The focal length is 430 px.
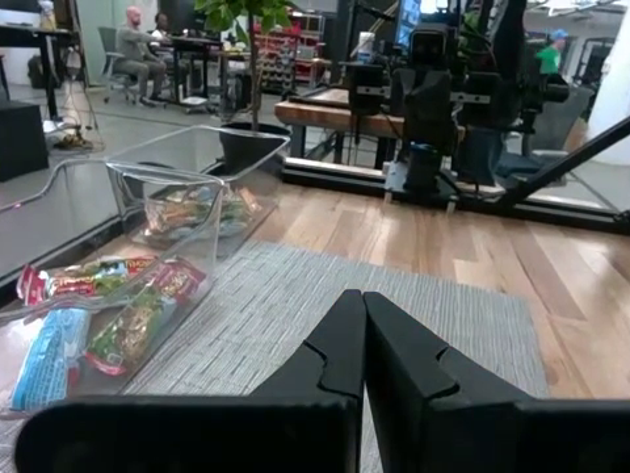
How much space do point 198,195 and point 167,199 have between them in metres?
0.038

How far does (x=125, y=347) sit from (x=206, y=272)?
0.385 ft

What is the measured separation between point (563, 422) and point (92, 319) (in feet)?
1.199

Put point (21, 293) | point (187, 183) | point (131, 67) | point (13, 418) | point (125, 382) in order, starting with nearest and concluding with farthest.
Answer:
point (13, 418)
point (125, 382)
point (21, 293)
point (187, 183)
point (131, 67)

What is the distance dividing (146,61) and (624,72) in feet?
15.366

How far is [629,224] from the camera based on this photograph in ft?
2.173

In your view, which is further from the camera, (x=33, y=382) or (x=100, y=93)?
(x=100, y=93)

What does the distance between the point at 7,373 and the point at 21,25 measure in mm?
4306

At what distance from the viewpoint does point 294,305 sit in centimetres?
41.8

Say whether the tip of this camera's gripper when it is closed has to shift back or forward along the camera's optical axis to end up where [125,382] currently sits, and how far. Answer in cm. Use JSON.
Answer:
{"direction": "forward", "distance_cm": 20.0}

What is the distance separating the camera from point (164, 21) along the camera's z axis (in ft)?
15.041

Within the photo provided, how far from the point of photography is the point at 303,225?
0.600m

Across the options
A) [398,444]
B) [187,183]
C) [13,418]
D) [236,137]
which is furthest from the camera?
[236,137]

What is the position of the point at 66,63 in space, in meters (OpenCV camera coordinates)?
(-2.352, -1.633, 4.081)

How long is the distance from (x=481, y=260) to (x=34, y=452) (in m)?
0.558

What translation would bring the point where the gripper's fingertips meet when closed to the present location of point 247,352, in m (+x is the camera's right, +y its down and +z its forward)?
(-0.069, 0.075, 0.241)

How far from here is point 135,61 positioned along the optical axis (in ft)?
15.375

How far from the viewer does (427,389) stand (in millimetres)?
61

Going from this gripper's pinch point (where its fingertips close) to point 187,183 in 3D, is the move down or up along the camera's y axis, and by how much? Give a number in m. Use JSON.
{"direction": "up", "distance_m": 0.074}

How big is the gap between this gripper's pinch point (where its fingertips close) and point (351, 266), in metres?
0.395

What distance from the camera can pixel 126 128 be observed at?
402.1 cm

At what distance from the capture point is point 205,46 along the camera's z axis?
4572mm

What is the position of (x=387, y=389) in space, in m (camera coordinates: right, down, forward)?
(0.014, 0.029, 0.078)

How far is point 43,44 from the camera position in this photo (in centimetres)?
366.7

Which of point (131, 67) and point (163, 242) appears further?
point (131, 67)

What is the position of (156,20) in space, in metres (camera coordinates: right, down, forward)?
(-1.688, -2.306, 4.586)

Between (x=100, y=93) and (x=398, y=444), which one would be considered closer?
(x=398, y=444)
